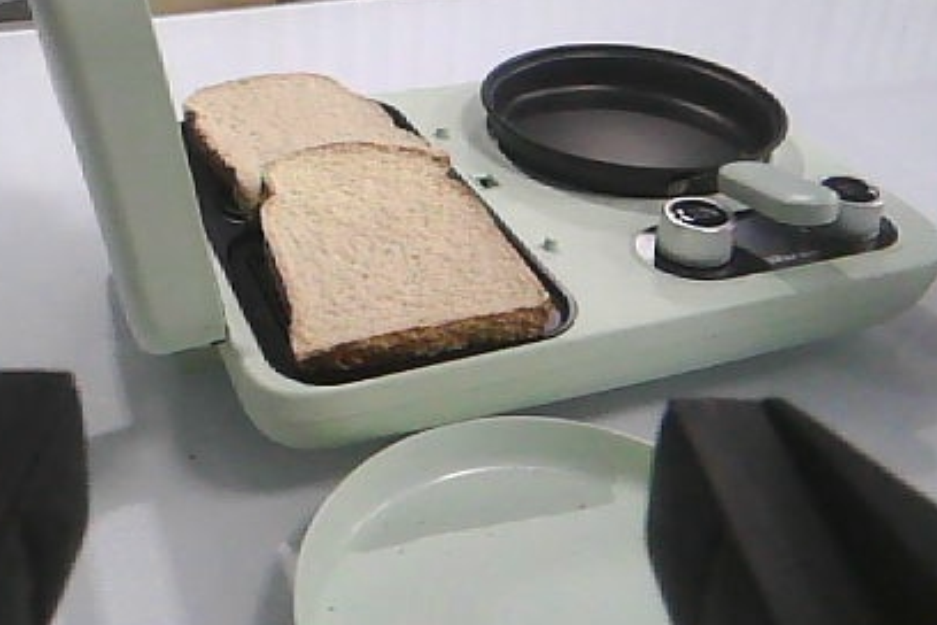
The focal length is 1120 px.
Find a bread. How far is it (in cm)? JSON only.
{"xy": [398, 269], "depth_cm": 47.3}
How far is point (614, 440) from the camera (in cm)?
46.1
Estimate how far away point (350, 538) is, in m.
0.428
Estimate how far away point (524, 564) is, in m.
0.426
